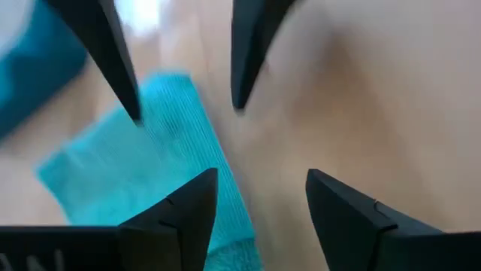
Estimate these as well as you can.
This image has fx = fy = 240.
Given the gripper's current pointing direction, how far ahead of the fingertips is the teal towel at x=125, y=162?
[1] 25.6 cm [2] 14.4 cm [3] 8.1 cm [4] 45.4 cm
[3] 8.1 cm
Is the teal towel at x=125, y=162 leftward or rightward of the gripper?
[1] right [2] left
[2] left
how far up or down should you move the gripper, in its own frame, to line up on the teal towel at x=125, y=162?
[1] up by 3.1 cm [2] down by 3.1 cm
[2] down by 3.1 cm
